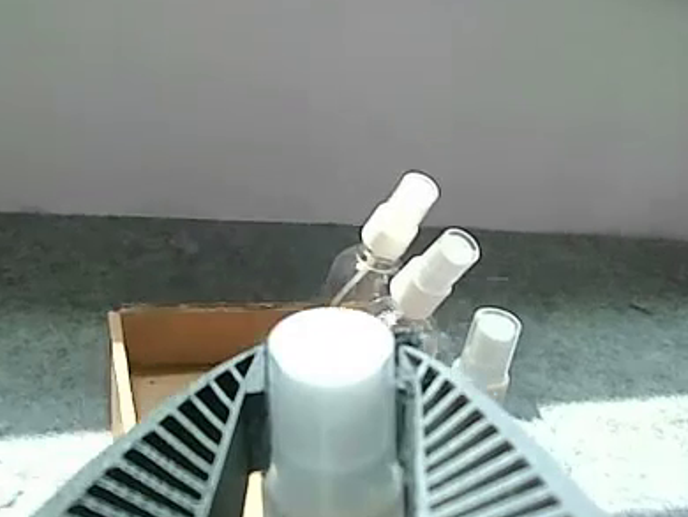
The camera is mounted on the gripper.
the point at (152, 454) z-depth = 11 centimeters
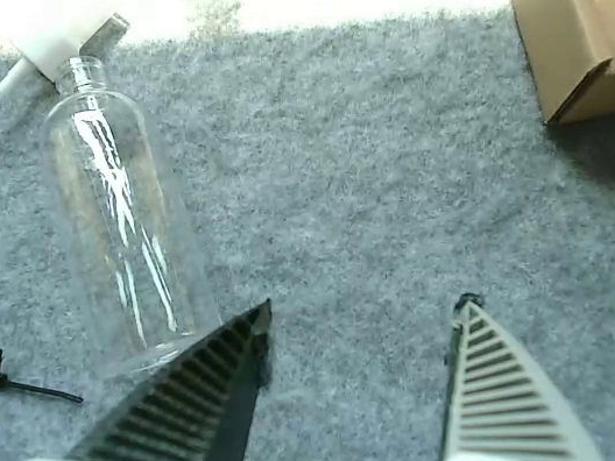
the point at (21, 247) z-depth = 20 centimeters
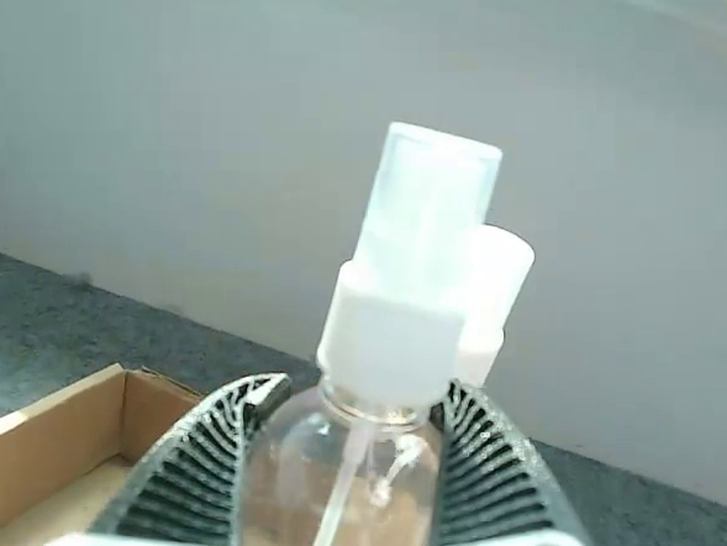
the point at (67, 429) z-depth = 20 centimeters
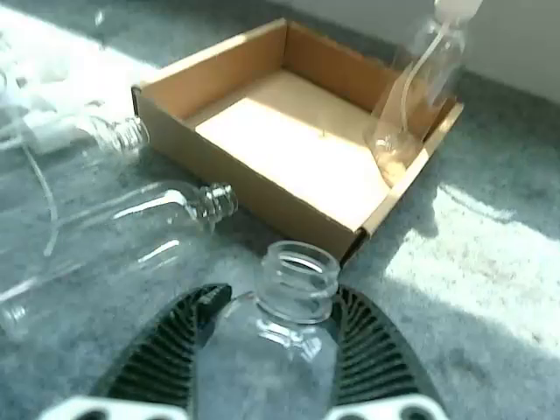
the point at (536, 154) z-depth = 32 centimeters
